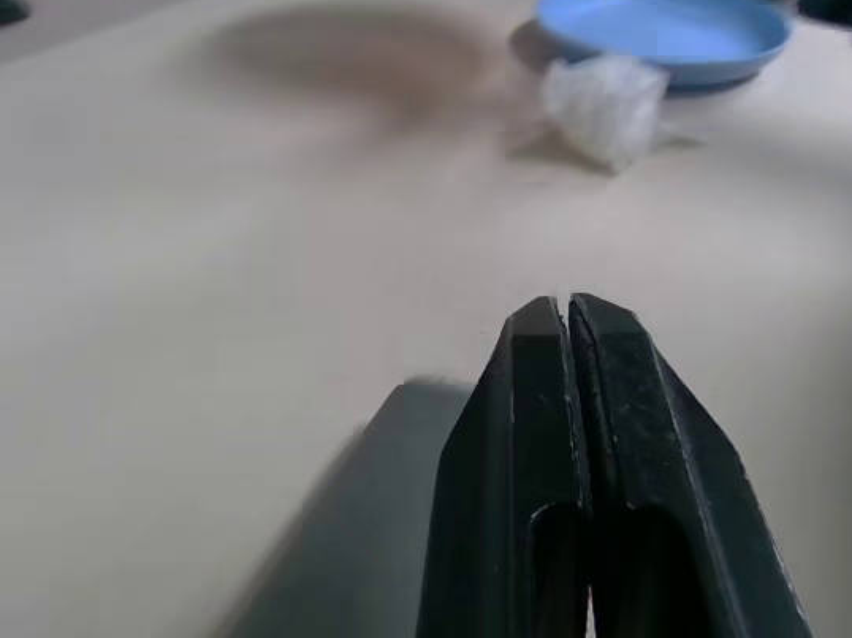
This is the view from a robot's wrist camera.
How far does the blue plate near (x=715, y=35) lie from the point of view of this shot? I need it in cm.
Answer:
49.1cm
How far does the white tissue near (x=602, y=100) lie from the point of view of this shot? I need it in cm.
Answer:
31.1cm
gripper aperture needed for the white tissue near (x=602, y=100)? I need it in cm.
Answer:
6.5cm
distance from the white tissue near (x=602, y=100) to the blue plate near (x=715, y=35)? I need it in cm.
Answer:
23.6cm
